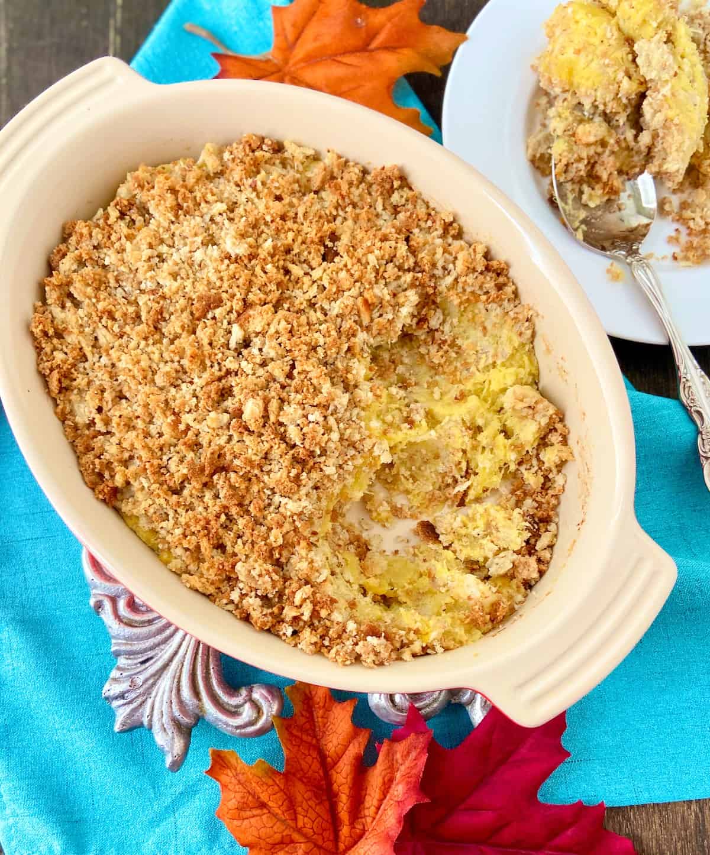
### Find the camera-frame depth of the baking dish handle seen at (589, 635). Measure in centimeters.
50.7

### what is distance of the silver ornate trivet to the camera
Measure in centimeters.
58.1

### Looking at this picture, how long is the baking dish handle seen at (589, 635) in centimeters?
9.1

